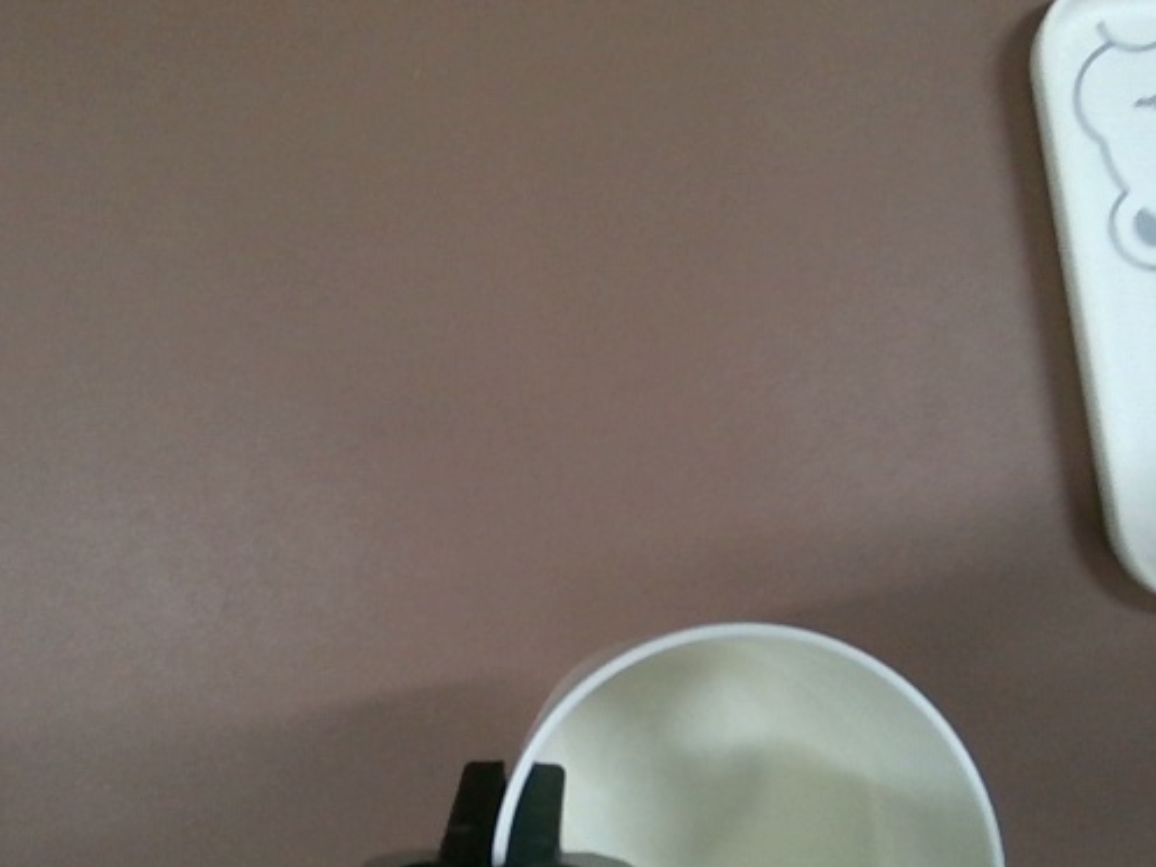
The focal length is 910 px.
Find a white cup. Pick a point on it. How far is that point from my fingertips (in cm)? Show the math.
Where the fingertips would meet: pixel (510, 850), depth ≈ 16.4 cm
White cup: pixel (753, 756), depth ≈ 20.2 cm
Forward = object depth − fingertip depth = 20.2 − 16.4 = 3.8 cm
Right of the fingertips ≈ 5.2 cm
Down from the fingertips ≈ -0.7 cm
Distance = √(forward² + right² + down²) = √(3.8² + 5.2² + (-0.7)²) = 6.5 cm
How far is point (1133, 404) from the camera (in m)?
0.307
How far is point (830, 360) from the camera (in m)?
0.308
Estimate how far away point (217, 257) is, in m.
0.305
